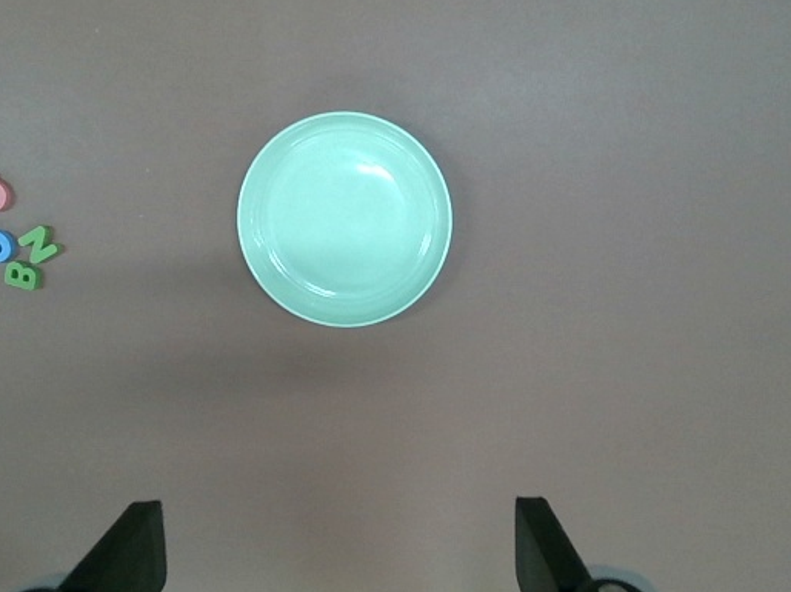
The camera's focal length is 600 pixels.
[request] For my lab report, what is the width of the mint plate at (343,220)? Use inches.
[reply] ~7.9 in
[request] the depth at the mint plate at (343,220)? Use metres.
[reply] ~0.571 m
